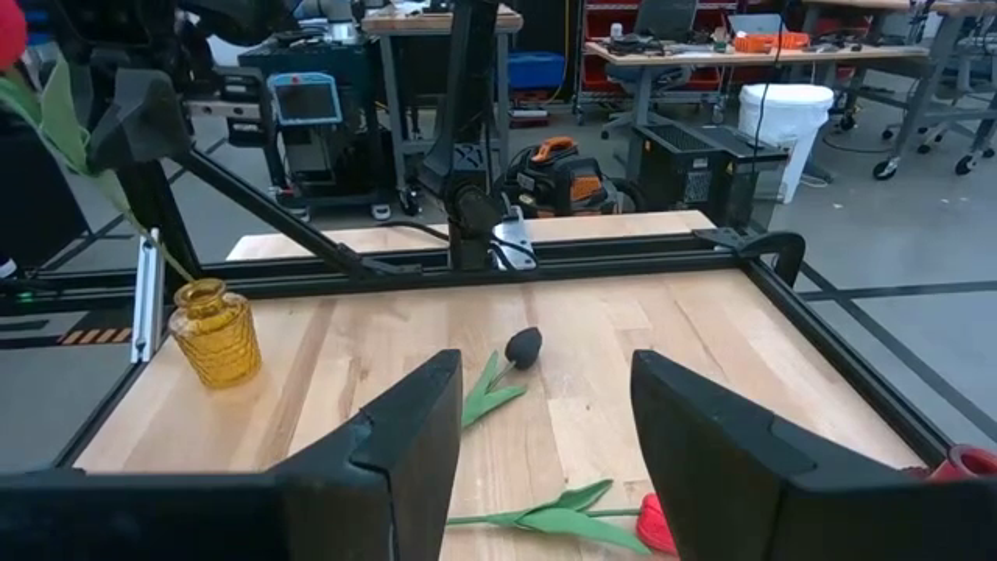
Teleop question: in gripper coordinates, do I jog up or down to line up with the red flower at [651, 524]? Down
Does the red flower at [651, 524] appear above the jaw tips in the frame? No
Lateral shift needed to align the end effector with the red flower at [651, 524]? Right: 3.8 in
